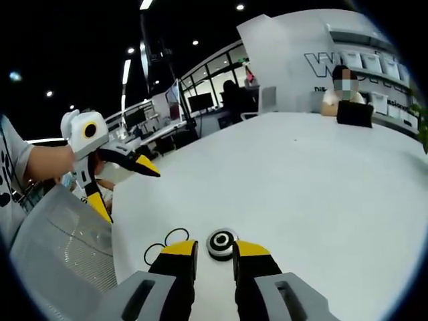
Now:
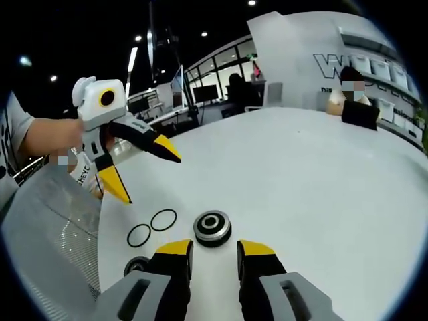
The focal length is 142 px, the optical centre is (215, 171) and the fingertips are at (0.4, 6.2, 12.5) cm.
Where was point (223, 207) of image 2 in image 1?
[227, 222]
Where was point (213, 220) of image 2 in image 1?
[224, 238]
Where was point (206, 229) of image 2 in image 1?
[218, 246]
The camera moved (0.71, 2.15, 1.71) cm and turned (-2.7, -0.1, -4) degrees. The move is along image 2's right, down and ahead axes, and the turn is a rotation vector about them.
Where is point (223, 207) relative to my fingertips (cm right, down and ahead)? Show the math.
Same point in image 1: (227, 222)
Lens distortion: small
Corrected for the turn = (227, 222) rotated by (2.7, 0.1, 4) degrees = (224, 215)
Parallax in y = 215 - 207 = 8 px, too small to triangulate
Depth by eye ~ 19.4 cm
Right of the camera ~ 1.1 cm
Down from the camera ~ 5.1 cm
Offset = (right, down, depth) - fingertips = (1.1, 5.1, 19.4) - (0.4, 6.2, 12.5) = (0.7, -1.1, 6.9) cm
Between the fingers? no
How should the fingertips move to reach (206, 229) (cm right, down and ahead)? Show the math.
Same point in image 1: (218, 246)
Lens distortion: small
Corrected for the turn = (218, 246) rotated by (2.7, 0.1, 4) degrees = (213, 238)
Parallax in y = 238 - 229 = 9 px, too small to triangulate
Depth by eye ~ 14.2 cm
Right of the camera ~ -0.9 cm
Down from the camera ~ 6.2 cm
Offset = (right, down, depth) - fingertips = (-0.9, 6.2, 14.2) - (0.4, 6.2, 12.5) = (-1.3, 0.0, 1.7) cm
Between the fingers? no
